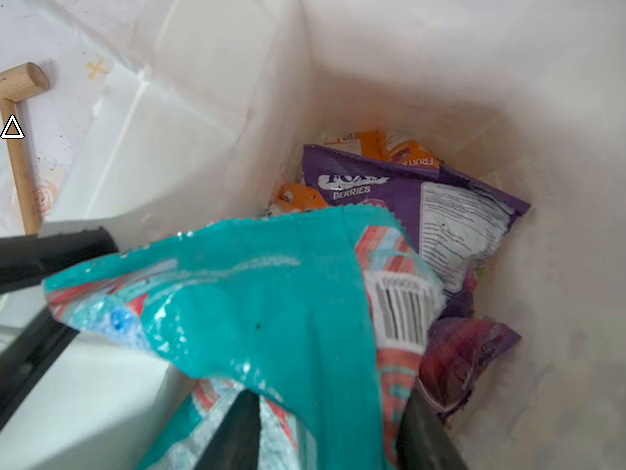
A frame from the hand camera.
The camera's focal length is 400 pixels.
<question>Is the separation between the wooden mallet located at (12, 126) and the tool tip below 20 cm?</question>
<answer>Nope</answer>
